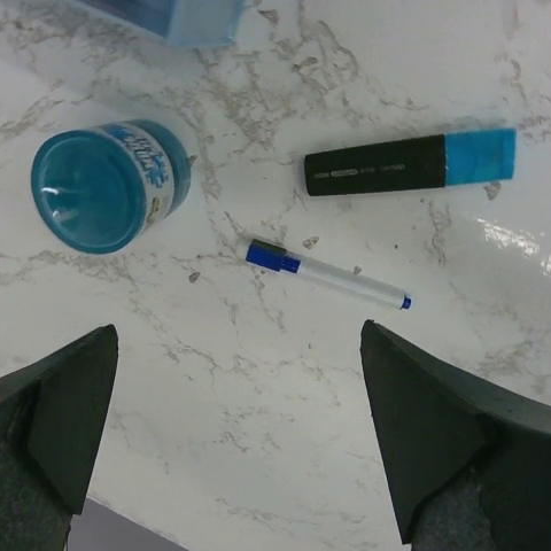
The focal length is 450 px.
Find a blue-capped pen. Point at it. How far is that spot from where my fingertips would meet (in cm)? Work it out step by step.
Where the fingertips would meet: pixel (237, 333), depth: about 14.9 cm
Blue-capped pen: pixel (328, 273), depth: about 28.5 cm
Ahead = object depth - fingertip depth = 28.5 - 14.9 = 13.6 cm
Right of the fingertips: about 5.6 cm
Down from the fingertips: about -2.1 cm
Total distance = sqrt(ahead^2 + right^2 + down^2) = sqrt(13.6^2 + 5.6^2 + (-2.1)^2) = 14.9 cm
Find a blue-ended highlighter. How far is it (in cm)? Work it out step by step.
Location: (409, 163)
Edge pixels: (305, 176), (515, 152)
Span in the image = sqrt((515 - 305)^2 + (176 - 152)^2) = 211 px
Actual span: about 10.4 cm
Depth = focal length * actual span / span in the image = 450 * 10.4 / 211 = 22.2 cm
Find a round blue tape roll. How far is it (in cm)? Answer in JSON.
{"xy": [110, 187], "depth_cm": 22.2}
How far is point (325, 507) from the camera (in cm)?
37.0
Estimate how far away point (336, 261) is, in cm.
28.2
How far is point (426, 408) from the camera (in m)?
0.096
